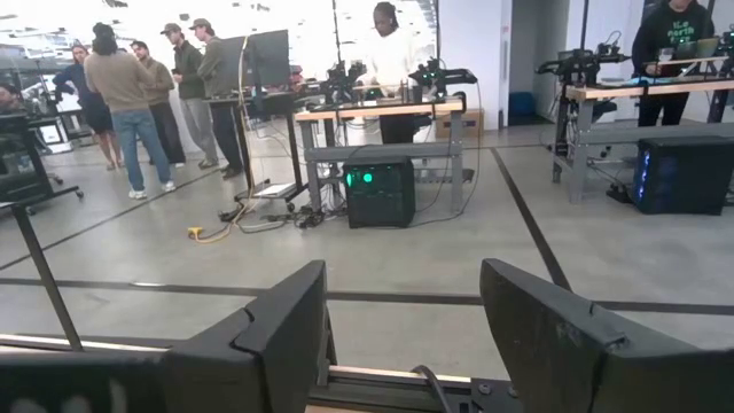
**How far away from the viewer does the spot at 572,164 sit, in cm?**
274.4 cm.

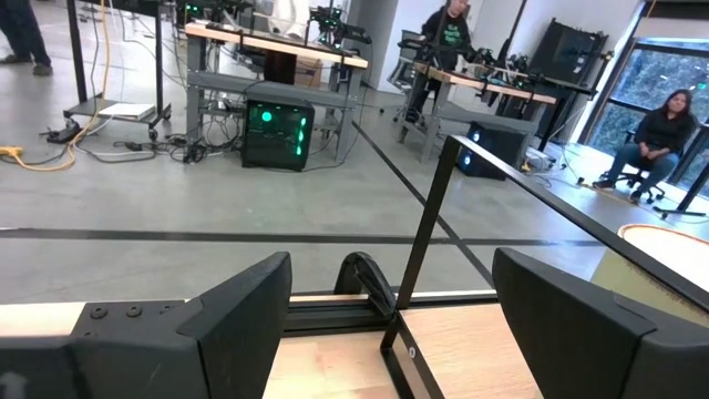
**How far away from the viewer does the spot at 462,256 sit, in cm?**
207.5 cm.

